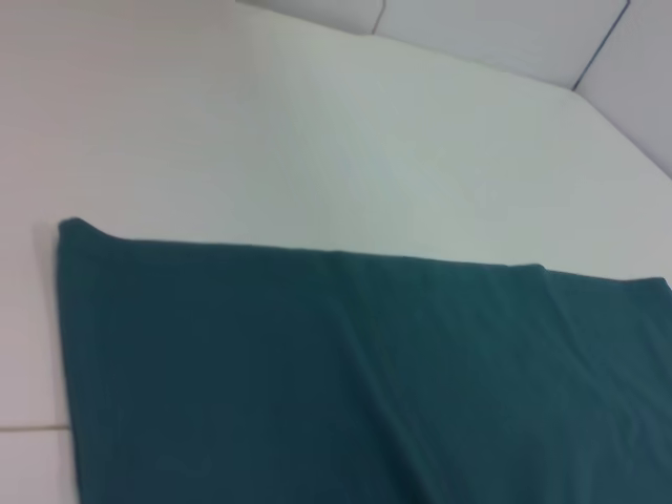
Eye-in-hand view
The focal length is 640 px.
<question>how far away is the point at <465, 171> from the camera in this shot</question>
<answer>64.9 cm</answer>
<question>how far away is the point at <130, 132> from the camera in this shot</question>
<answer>47.2 cm</answer>
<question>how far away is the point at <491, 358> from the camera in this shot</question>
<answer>43.1 cm</answer>
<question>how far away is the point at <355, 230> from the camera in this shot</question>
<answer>48.9 cm</answer>
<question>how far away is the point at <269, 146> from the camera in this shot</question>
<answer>53.6 cm</answer>
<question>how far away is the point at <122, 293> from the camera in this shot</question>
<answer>34.9 cm</answer>
